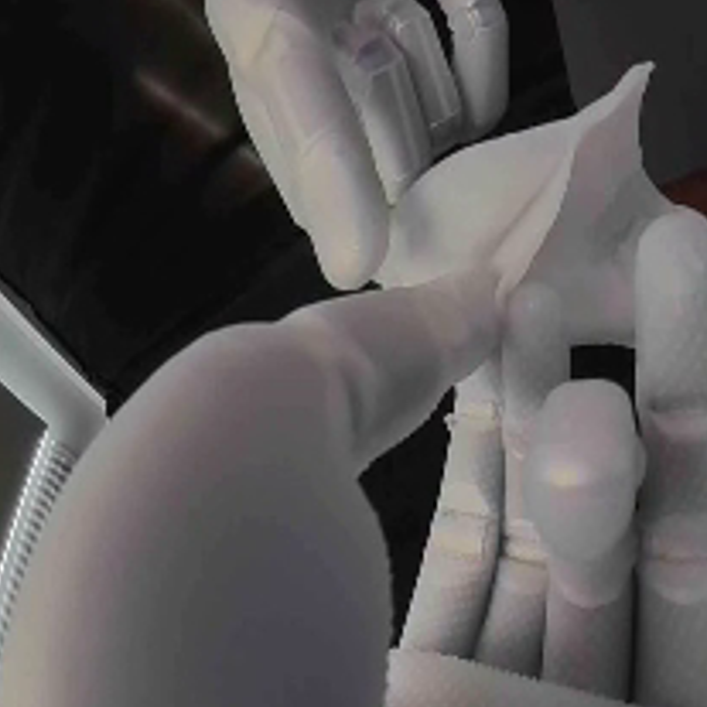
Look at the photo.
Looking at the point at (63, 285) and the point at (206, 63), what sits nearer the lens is the point at (206, 63).
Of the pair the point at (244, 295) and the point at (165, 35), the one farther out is the point at (244, 295).
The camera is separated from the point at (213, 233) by 124cm.
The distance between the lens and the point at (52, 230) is 123cm.
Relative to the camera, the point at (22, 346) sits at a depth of 133cm.
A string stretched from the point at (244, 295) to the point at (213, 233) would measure 17cm.
